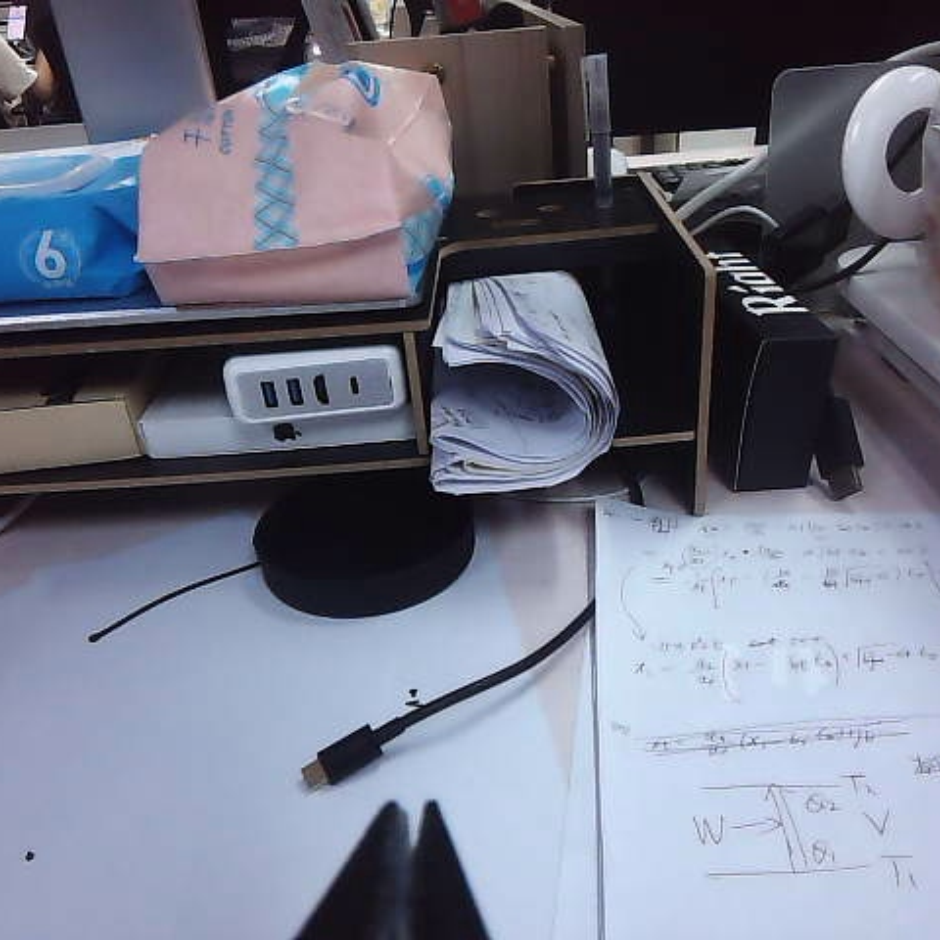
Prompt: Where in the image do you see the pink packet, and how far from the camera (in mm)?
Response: [300, 181], 356 mm

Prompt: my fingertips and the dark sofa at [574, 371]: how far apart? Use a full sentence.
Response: This image doesn't seem to have a dark sofa in it.

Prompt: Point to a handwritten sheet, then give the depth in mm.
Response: [845, 725], 305 mm

